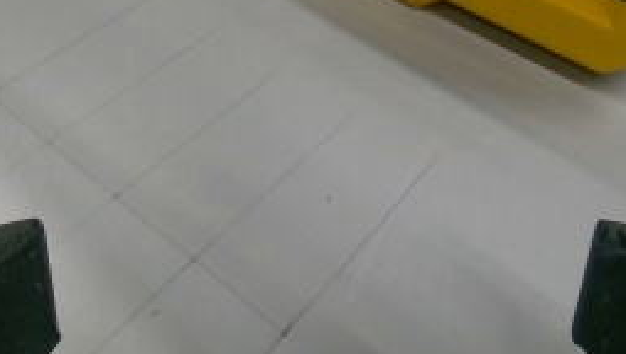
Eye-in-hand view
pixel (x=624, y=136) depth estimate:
0.176 meters
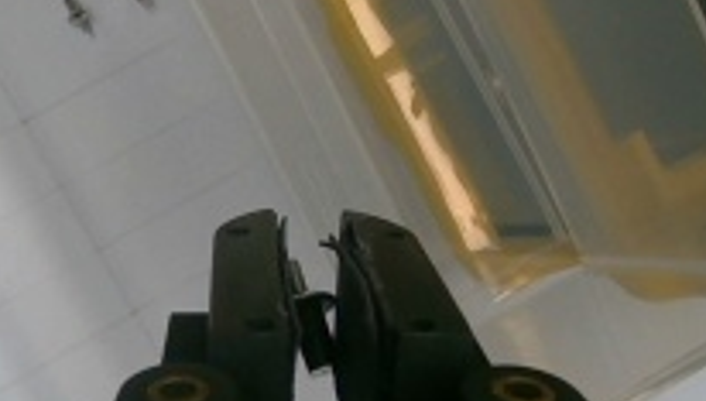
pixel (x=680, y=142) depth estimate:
0.170 meters
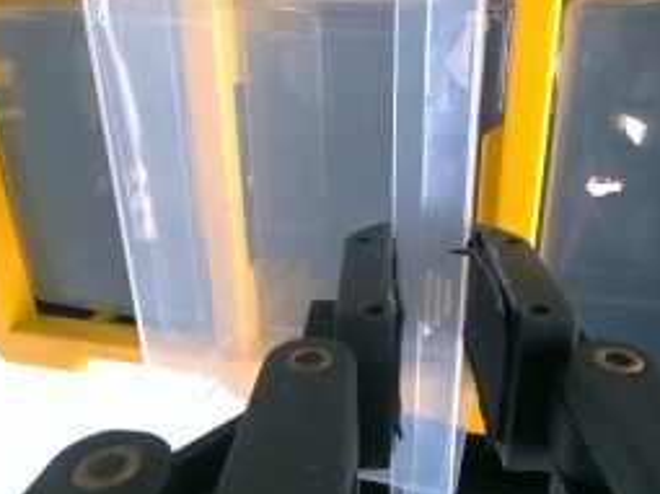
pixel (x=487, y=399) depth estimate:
0.088 meters
